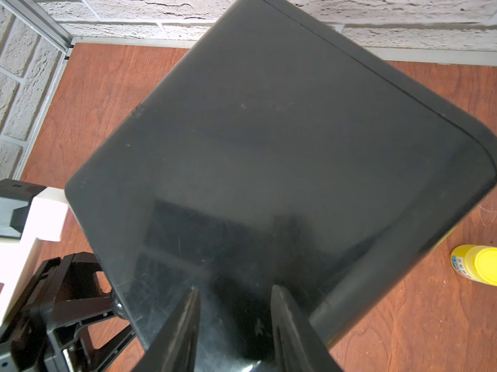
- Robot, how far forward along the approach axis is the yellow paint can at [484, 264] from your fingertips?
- Approximately 3.4 in.
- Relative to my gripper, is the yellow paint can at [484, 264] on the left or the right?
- Right.
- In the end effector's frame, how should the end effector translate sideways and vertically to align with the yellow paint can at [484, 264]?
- 9.2 in to the right and 2.6 in down.
